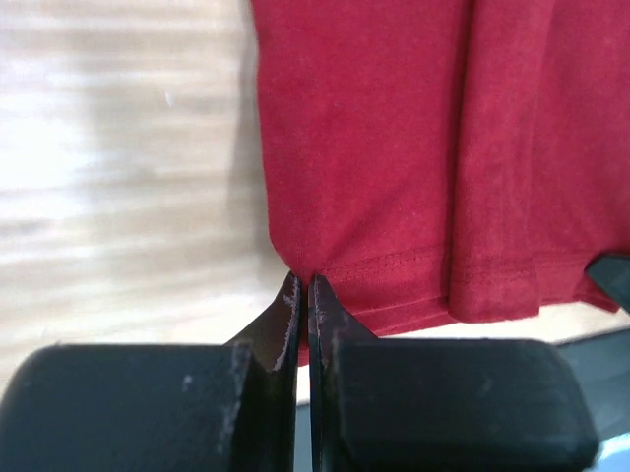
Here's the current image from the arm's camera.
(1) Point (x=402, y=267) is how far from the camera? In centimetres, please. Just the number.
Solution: 16.7
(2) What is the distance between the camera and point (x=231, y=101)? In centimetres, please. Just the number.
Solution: 14.3
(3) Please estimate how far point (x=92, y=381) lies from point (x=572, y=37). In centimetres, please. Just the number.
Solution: 20.1
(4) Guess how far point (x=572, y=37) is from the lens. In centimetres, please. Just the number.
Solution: 15.8
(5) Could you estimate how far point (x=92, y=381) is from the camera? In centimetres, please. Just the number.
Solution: 3.2
